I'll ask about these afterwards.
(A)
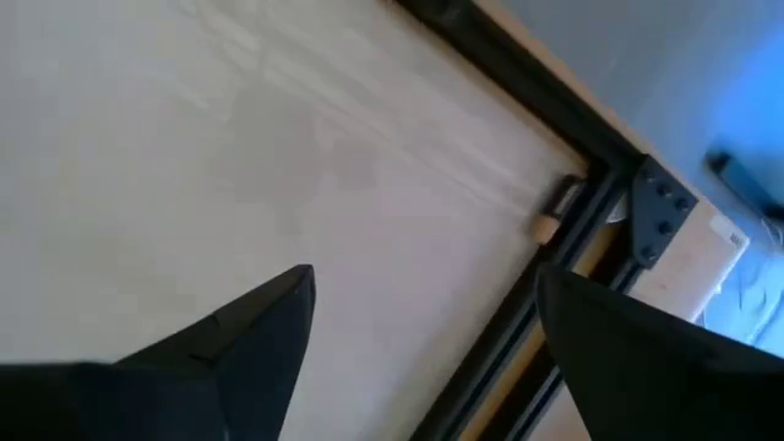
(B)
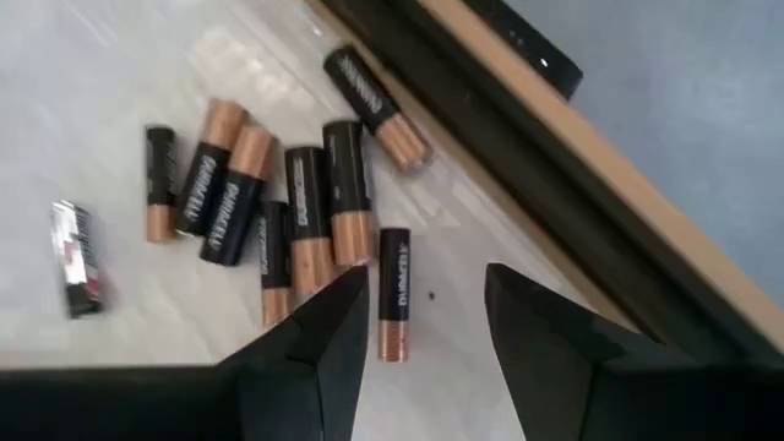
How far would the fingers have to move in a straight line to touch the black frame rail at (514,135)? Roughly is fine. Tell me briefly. Around 6 centimeters, I'd say.
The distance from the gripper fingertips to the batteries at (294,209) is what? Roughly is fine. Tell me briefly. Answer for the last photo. I estimate 5 centimeters.
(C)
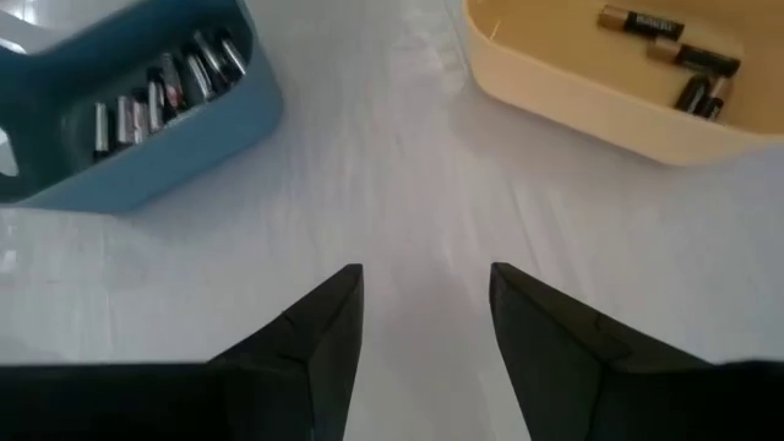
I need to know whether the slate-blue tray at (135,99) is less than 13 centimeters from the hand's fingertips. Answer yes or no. no
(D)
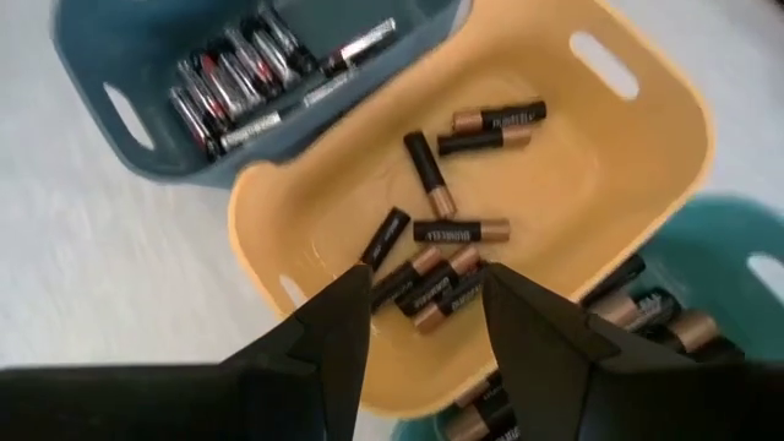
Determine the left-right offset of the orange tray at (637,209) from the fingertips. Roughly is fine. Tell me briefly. Estimate: 8 centimeters right.
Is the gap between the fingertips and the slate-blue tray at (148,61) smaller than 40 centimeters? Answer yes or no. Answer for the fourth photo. yes
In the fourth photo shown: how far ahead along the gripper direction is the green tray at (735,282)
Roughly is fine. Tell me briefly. 4 centimeters in the pointing direction.
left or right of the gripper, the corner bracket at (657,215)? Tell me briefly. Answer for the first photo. From what I can see, right.
